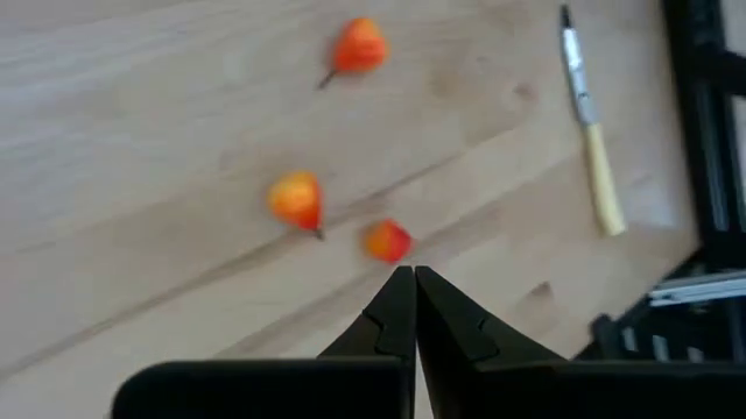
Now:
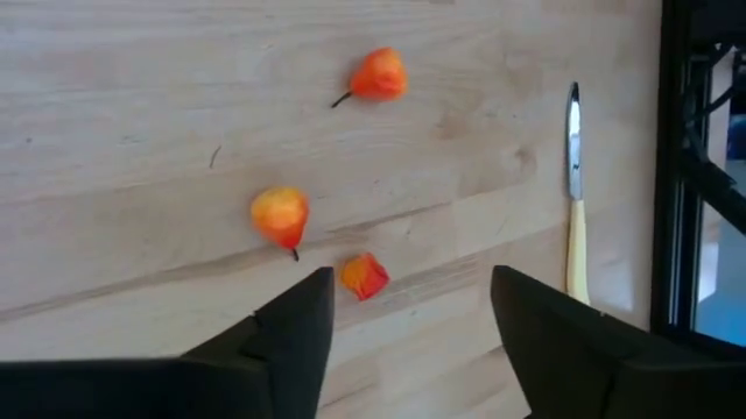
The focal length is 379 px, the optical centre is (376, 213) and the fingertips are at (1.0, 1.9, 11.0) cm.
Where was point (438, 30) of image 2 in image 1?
out of view
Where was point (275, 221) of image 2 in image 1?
[292, 207]
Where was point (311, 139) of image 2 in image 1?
[309, 122]
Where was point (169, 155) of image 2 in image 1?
[182, 167]
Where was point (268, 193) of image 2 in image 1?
[280, 182]
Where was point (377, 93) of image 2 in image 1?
[361, 64]
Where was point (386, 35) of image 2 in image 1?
[357, 5]
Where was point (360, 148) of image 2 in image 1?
[358, 121]
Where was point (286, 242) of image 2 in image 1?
[307, 224]
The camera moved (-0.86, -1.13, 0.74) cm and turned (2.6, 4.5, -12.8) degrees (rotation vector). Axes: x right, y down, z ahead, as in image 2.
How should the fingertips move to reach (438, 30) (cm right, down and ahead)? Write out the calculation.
Same point in image 1: out of view, so can't triangulate
Depth ~ 26.2 cm
Right of the camera = (x - centre x) * depth / focal length = (438 - 376) * 26.2 / 379 = 4.3 cm
Down from the camera = (y - centre y) * depth / focal length = (30 - 213) * 26.2 / 379 = -12.7 cm
From the fingertips = (right, down, depth) - fingertips = (4.3, -12.7, 26.2) - (1.0, 1.9, 11.0) = (3.3, -14.6, 15.2) cm
Between the fingers? no
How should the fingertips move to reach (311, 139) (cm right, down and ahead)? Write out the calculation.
Same point in image 1: (309, 122)
Lens distortion: small
With the camera's turn undone = (309, 122) rotated by (-2.6, -4.5, 12.8) degrees = (299, 123)
Parallax in y = 123 - 139 = -16 px
Pixels from centre = 123 - 213 = -90 px
Depth = (focal length * move down - pixels from centre * move ahead) / parallax = (379 * (-1.13) - (-90) * 0.74) / (-16) = (-428.27 - (-66.6)) / (-16) = -361.67 / (-16) = 22.6 cm
Right of the camera = (x - centre x) * depth / focal length = (311 - 376) * 22.6 / 379 = -3.9 cm
Down from the camera = (y - centre y) * depth / focal length = (139 - 213) * 22.6 / 379 = -4.4 cm
From the fingertips = (right, down, depth) - fingertips = (-3.9, -4.4, 22.6) - (1.0, 1.9, 11.0) = (-4.9, -6.3, 11.6) cm
Between the fingers? no
